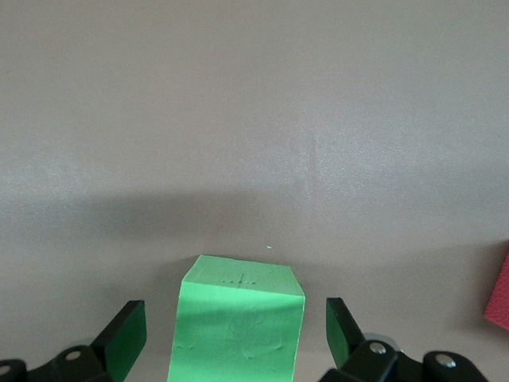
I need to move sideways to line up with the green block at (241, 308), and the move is 0.4 cm right.
